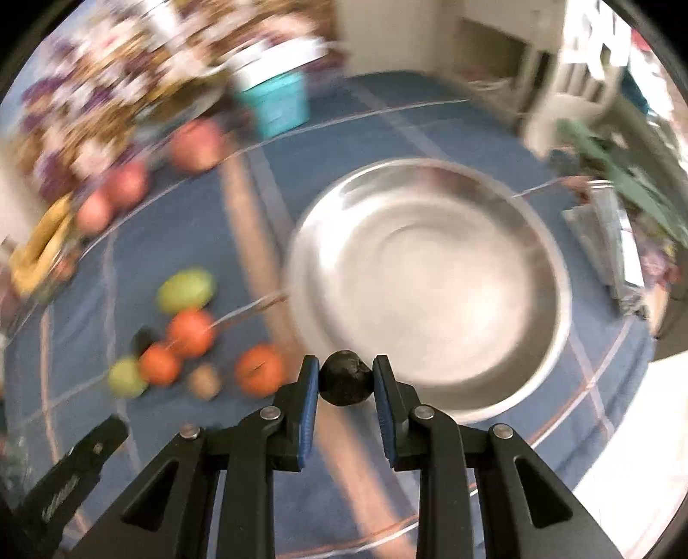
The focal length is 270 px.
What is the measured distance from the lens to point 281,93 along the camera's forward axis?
10.24 inches

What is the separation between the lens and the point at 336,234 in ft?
0.780

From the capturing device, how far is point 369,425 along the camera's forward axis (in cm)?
18.3

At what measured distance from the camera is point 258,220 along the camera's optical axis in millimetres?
254

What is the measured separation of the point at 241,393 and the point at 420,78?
0.604 meters

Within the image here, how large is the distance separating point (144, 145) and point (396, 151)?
15.24 inches

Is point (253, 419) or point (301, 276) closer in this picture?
point (253, 419)

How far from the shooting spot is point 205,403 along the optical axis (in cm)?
19.4

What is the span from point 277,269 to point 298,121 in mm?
239

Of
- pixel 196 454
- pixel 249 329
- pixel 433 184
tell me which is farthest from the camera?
pixel 433 184

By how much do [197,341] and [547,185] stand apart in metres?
0.455

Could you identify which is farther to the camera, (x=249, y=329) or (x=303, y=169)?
(x=303, y=169)

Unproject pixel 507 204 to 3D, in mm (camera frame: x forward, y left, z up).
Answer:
(213, -162, 89)

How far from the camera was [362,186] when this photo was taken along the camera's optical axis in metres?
0.238

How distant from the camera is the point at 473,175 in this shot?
8.89 inches

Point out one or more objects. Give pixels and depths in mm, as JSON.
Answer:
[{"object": "small dark fruit", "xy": [345, 384], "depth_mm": 107}, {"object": "empty steel bowl", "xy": [430, 284], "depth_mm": 223}]

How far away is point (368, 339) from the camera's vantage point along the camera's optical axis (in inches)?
8.17

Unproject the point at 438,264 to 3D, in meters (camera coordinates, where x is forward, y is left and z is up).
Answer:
(0.229, -0.088, 0.028)
